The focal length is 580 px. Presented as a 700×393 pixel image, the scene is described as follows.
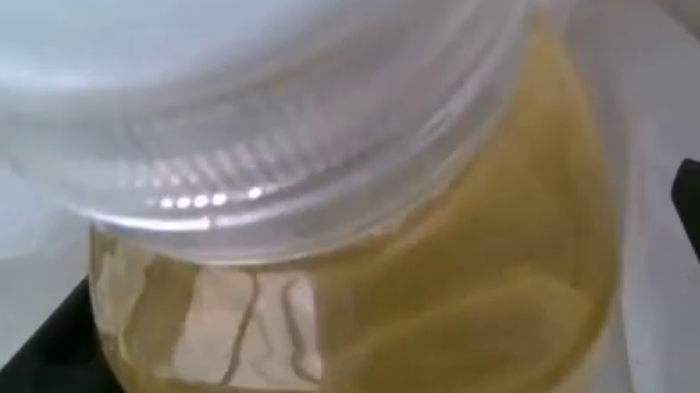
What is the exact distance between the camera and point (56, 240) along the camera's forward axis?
20.5cm

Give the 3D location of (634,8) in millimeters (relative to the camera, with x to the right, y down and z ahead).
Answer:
(95, -63, 188)

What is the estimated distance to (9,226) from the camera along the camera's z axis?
212 millimetres

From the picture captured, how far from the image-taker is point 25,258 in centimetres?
20.5

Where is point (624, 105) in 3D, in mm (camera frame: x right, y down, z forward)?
(87, -29, 180)

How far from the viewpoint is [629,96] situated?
0.592ft

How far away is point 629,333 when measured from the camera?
15.0 centimetres

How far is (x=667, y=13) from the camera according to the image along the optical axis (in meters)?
0.186

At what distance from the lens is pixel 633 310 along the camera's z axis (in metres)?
0.152

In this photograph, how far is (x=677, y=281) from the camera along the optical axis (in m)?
0.152

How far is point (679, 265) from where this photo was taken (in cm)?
15.3

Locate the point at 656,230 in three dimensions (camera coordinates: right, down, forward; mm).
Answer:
(87, 10, 159)
